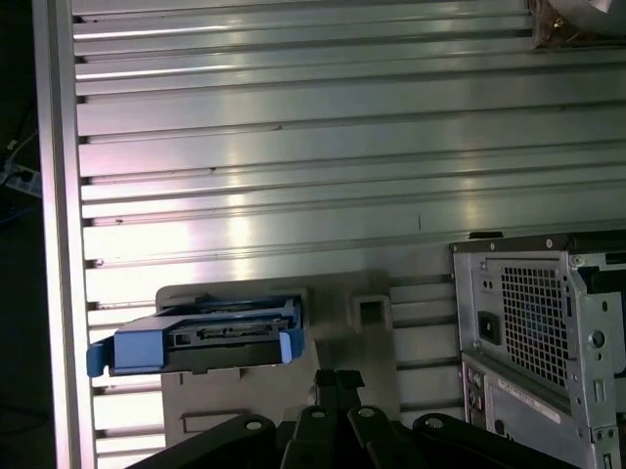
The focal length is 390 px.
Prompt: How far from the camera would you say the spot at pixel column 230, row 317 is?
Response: 249 mm

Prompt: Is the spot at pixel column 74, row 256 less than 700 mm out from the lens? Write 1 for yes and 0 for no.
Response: 1

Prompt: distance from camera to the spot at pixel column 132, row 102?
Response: 376 mm

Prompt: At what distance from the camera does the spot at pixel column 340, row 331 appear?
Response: 363 mm

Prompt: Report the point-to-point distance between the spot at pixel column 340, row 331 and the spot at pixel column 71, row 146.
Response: 313 mm

